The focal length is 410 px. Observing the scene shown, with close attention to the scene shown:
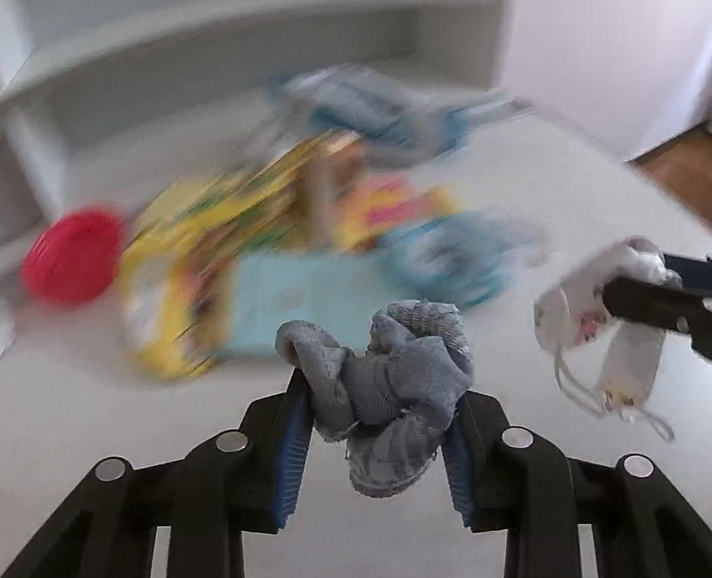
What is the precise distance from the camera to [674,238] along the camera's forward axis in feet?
0.933

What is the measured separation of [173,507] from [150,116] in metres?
0.441

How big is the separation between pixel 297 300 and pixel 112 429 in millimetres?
126

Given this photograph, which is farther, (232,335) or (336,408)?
(232,335)

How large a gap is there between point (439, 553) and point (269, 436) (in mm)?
122

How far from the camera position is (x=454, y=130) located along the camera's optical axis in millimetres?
299

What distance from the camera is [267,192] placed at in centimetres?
22.0

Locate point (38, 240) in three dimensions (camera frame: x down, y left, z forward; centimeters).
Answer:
(-3.2, 23.5, 23.5)

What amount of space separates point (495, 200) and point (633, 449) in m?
0.206

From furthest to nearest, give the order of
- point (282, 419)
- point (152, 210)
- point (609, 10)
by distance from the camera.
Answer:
1. point (609, 10)
2. point (152, 210)
3. point (282, 419)

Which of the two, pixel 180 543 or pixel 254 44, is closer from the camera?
pixel 180 543

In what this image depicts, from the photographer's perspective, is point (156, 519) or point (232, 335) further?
point (232, 335)

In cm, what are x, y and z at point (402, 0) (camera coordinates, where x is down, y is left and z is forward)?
(-25.9, -4.1, 30.4)

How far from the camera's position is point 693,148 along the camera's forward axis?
5.781 ft

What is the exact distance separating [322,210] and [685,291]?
0.204 m

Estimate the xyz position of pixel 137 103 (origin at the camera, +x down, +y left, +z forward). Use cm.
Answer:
(-19.7, 24.0, 36.8)

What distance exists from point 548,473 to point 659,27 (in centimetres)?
154.2

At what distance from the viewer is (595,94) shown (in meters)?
0.928

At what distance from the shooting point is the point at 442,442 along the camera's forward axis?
9.5 cm

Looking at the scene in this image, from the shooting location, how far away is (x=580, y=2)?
25.47 inches

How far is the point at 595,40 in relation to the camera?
2.515 ft

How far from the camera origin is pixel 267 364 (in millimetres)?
211

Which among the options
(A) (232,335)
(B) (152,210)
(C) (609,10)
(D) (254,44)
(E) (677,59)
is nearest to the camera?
(B) (152,210)
